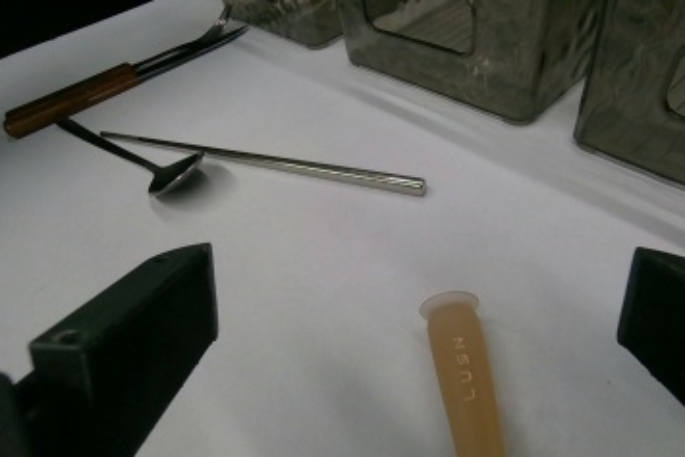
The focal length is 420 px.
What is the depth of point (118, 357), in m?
0.062
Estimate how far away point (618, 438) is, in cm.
12.1
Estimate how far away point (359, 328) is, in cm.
16.0
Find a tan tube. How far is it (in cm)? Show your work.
Pixel: (467, 380)
Edges: (438, 381), (491, 371)
Size in the image = √((491 - 438)² + (381 - 371)²) = 54 px
True size ≈ 1.7 cm
Distance from the camera = focal length × true size / size in the image = 420 × 1.7 / 54 = 13.2 cm
